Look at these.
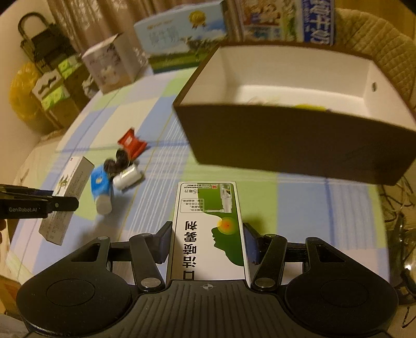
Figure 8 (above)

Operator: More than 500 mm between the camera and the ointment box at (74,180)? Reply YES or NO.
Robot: NO
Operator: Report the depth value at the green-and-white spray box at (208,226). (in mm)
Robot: 125 mm
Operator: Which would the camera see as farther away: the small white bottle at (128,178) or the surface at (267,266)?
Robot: the small white bottle at (128,178)
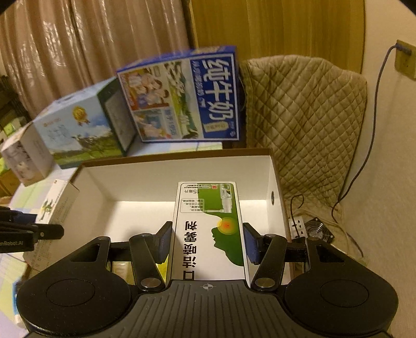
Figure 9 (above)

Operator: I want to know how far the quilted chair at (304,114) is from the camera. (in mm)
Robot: 467 mm
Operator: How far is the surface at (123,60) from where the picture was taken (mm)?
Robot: 1082 mm
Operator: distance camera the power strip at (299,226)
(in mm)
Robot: 567 mm
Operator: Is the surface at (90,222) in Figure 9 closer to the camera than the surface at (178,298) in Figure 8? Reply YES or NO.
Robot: NO
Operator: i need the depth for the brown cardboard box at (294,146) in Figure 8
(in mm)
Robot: 219 mm
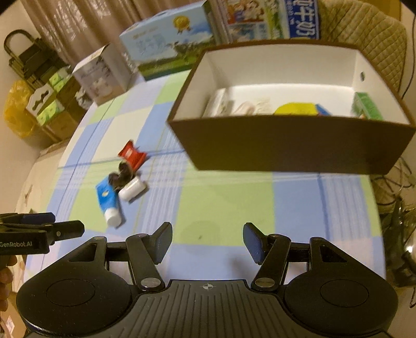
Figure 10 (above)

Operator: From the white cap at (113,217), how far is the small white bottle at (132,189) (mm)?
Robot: 62 mm
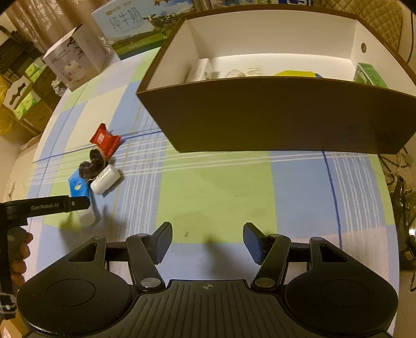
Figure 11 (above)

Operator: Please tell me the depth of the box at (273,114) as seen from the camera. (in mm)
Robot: 179 mm
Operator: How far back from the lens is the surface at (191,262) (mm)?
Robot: 209 mm
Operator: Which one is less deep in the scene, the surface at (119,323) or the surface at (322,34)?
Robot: the surface at (119,323)
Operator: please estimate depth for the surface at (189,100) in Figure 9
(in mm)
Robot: 414 mm
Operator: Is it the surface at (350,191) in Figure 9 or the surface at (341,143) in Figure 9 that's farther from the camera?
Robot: the surface at (350,191) in Figure 9
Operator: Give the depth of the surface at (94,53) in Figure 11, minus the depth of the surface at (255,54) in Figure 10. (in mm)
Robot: 114 mm
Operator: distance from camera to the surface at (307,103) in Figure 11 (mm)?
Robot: 154 mm
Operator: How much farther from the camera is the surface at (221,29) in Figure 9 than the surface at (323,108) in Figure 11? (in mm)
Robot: 213 mm
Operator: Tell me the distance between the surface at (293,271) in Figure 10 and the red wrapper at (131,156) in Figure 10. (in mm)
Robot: 356 mm
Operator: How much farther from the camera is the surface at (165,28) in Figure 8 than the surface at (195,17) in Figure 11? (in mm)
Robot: 161 mm
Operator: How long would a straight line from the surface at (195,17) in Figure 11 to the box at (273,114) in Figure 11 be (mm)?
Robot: 270 mm
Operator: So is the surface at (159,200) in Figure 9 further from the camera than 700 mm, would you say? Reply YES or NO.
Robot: NO
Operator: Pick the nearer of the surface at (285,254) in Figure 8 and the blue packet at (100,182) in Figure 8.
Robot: the surface at (285,254) in Figure 8
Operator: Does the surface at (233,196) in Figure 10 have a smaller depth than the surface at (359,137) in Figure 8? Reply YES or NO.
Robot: NO
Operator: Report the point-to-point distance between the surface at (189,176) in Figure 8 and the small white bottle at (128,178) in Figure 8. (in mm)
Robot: 103 mm
